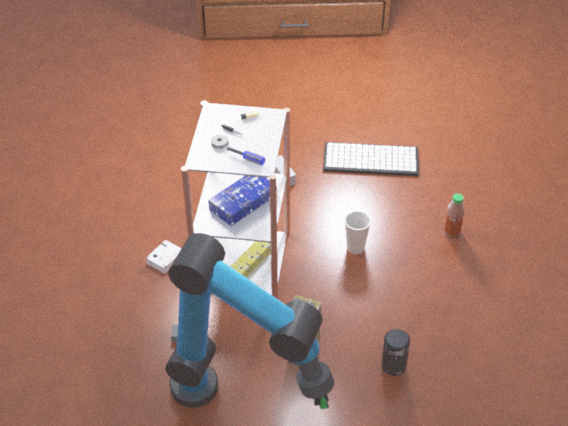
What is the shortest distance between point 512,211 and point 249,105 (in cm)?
96.1

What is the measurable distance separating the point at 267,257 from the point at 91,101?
94.8cm

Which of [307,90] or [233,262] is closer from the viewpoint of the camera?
[233,262]

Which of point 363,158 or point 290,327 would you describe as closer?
point 290,327

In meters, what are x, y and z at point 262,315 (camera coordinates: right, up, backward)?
(-0.049, -0.230, -2.269)

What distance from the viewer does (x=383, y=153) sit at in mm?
3244

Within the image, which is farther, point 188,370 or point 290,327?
point 188,370

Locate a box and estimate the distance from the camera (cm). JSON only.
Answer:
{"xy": [240, 199], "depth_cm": 272.1}

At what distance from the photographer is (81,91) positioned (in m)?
3.496

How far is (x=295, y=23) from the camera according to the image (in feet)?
11.981

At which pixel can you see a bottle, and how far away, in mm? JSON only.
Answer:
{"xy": [454, 217], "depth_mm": 2936}

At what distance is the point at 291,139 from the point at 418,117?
1.447 feet

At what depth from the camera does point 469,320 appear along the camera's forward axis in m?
2.785

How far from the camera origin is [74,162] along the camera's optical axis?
3.241 metres

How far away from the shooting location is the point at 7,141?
3314 mm

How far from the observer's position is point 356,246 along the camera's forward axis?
2.932 metres

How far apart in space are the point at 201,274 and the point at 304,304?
0.878ft

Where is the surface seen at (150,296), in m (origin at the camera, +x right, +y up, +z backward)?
(-0.375, -0.235, -2.849)

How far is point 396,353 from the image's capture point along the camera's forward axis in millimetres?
2583
